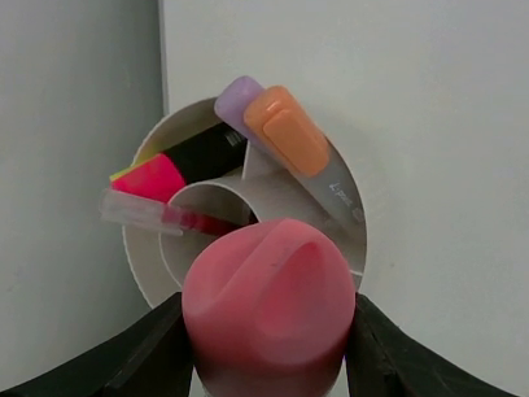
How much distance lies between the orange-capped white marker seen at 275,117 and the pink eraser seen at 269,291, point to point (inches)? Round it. Roughly 5 in
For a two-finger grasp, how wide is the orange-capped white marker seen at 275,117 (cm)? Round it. Roughly 2 cm
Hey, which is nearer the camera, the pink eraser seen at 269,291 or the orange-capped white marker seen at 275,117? The pink eraser
